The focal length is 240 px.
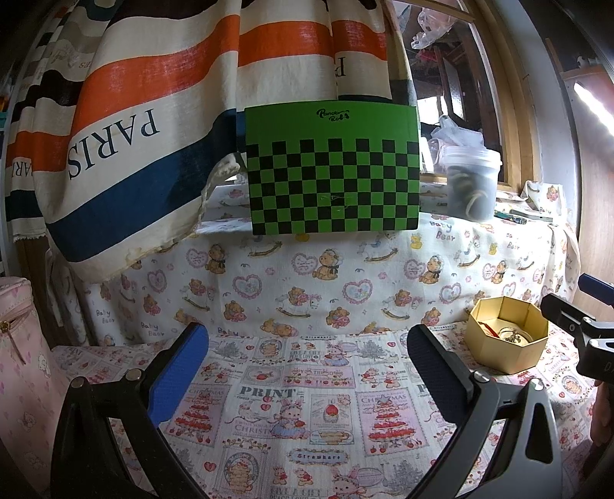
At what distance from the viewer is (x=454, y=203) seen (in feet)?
0.927

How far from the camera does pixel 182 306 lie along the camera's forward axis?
28.8 cm

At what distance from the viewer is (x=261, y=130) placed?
19.8 centimetres

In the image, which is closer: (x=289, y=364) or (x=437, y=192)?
(x=289, y=364)

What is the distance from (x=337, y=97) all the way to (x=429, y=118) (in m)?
1.307

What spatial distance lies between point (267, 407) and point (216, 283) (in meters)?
0.160

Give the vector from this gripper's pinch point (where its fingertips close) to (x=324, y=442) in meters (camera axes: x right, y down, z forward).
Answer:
(0.015, 0.111, 0.011)

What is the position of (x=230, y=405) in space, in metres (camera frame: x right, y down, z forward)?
(-0.069, 0.137, 0.177)

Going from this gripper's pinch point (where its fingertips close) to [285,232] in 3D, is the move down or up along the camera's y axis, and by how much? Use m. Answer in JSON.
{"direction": "up", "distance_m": 0.058}

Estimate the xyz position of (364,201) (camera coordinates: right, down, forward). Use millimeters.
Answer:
(57, -53, 220)

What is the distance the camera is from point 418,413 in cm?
15.8

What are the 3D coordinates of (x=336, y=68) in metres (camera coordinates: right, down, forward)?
(0.046, -0.280, 0.269)

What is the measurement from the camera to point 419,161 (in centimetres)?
20.0

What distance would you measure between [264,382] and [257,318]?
0.092 metres

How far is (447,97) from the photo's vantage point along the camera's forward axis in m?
0.739

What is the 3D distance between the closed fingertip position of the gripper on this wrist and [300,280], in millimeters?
139

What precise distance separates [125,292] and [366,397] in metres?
0.353

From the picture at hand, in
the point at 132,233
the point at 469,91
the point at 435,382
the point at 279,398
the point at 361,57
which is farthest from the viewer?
the point at 469,91

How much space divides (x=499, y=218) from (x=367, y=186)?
287 millimetres

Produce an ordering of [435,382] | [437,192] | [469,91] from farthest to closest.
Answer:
1. [469,91]
2. [437,192]
3. [435,382]

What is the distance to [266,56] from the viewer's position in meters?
0.241

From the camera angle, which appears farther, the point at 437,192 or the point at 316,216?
the point at 437,192

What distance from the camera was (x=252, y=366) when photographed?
237 mm

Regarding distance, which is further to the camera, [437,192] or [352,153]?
[437,192]

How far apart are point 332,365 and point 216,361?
13.3 centimetres

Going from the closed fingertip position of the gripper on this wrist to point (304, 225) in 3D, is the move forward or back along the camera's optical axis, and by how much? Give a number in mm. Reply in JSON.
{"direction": "forward", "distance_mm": 99}

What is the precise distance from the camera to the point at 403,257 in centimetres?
25.8
